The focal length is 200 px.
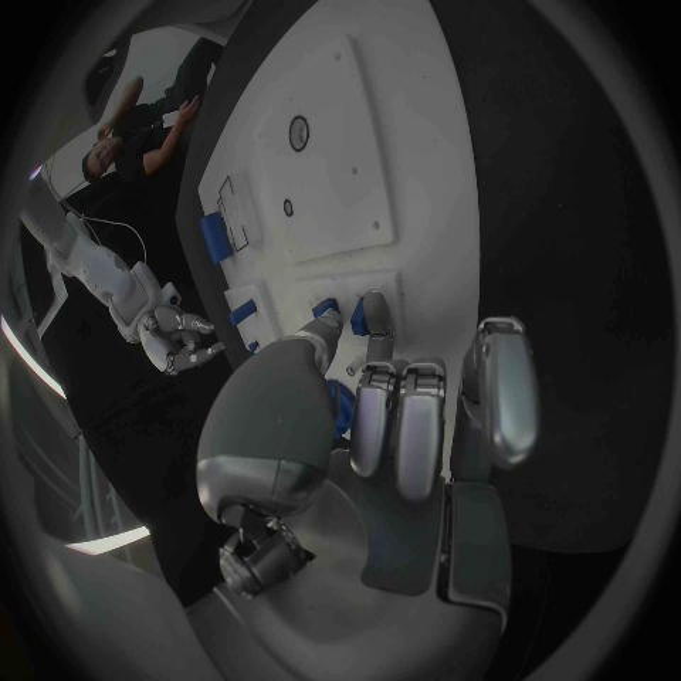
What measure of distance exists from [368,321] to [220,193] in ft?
0.723

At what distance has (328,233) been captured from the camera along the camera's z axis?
0.135 m

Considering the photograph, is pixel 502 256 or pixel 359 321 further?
pixel 359 321

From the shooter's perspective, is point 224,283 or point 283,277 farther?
point 224,283

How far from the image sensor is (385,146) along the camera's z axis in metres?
0.091

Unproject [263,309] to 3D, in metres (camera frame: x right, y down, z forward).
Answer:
(-0.109, -0.035, 0.246)

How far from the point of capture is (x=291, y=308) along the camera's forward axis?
0.734ft

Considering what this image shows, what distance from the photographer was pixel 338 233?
0.130 meters

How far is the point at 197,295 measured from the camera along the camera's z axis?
1.832ft

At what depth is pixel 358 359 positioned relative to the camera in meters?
0.184

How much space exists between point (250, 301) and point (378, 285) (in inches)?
7.68

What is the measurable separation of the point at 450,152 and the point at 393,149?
0.033 m

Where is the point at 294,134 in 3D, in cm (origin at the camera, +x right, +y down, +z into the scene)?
(-3.7, -12.5, 10.9)

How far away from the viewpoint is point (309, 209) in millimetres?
134

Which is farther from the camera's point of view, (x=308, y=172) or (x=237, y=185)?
(x=237, y=185)

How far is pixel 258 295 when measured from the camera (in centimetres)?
23.6

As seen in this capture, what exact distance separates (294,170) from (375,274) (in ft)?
0.302

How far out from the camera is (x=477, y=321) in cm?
10.5

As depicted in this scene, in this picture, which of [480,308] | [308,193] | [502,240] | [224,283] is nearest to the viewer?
[502,240]

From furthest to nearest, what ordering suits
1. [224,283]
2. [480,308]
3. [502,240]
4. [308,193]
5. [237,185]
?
[224,283] → [237,185] → [308,193] → [480,308] → [502,240]

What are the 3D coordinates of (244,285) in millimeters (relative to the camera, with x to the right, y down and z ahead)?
(-144, -65, 255)

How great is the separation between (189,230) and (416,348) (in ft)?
1.903

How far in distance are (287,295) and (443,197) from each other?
0.180m
